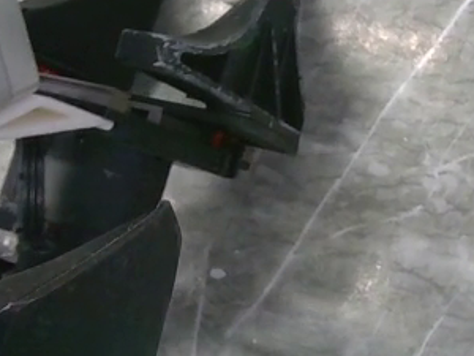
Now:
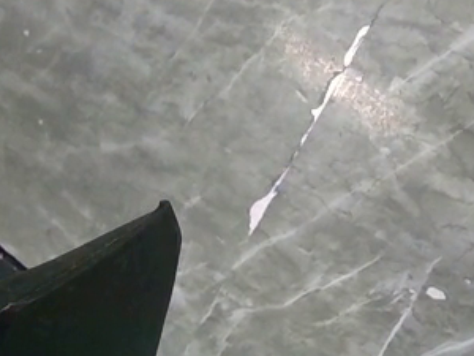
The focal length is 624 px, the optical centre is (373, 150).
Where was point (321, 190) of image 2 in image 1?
hidden
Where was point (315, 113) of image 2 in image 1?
hidden
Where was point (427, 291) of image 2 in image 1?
[211, 274]
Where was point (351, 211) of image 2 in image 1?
hidden
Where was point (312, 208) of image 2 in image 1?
hidden
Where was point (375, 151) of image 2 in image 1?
hidden
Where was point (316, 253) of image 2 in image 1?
hidden
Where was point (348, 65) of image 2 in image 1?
hidden
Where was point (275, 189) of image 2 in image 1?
hidden
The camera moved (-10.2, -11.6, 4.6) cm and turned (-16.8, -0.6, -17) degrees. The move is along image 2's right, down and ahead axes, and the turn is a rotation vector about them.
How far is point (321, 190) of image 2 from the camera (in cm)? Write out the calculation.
Same point in image 1: hidden, so can't triangulate
Estimated depth: about 27.3 cm
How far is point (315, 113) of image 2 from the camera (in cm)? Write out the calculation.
Same point in image 1: hidden, so can't triangulate
Estimated depth: about 26.7 cm
